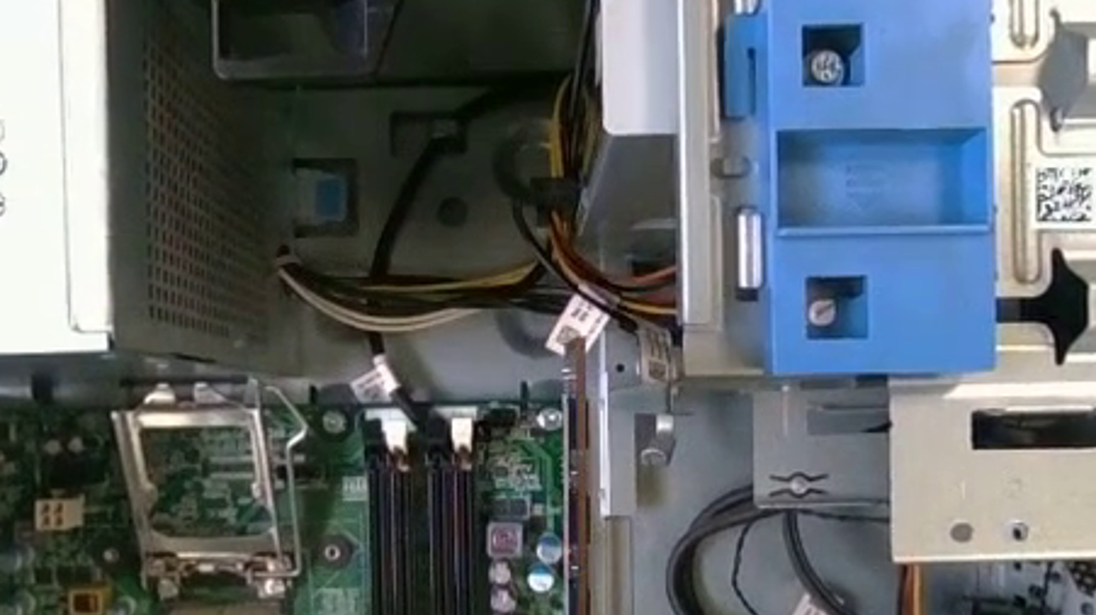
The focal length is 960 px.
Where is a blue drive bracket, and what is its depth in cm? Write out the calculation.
Position in the image: (859, 66)
Opposite edges: (755, 138), (990, 134)
Size in pixels = sqrt((990 - 755)^2 + (138 - 134)^2) = 235 px
True size: about 4.1 cm
Distance = focal length * true size / size in pixels = 960 * 4.1 / 235 = 16.7 cm
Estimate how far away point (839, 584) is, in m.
0.325
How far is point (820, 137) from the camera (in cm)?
16.6
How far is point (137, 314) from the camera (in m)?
0.190
